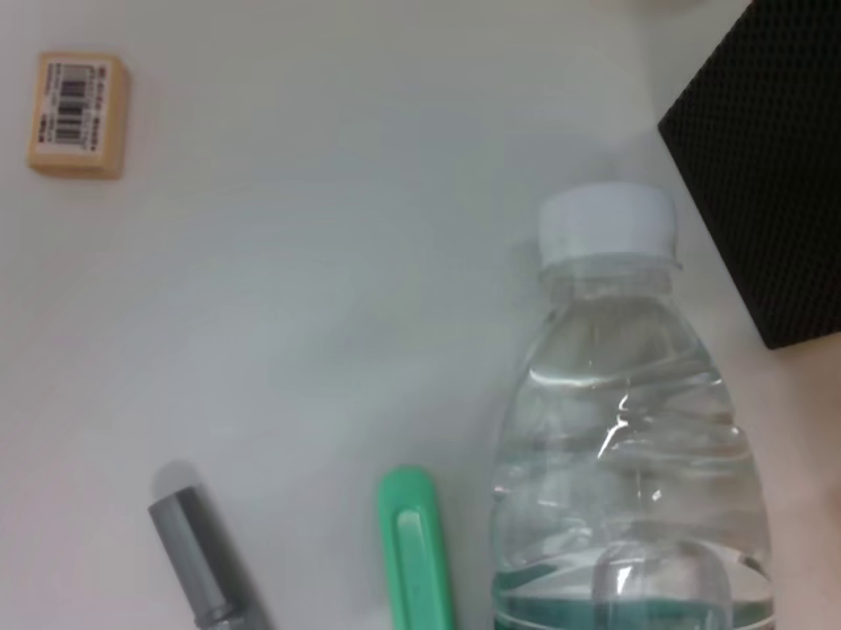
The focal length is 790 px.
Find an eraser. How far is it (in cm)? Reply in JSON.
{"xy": [79, 110], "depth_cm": 21.4}
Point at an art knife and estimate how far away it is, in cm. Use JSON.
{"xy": [418, 553], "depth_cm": 20.1}
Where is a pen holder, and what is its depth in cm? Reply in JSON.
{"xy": [769, 197], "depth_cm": 18.5}
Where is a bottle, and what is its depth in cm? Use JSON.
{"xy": [630, 435], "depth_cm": 18.5}
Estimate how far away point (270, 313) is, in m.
0.22
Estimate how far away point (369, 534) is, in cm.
20.7
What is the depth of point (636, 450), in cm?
18.4
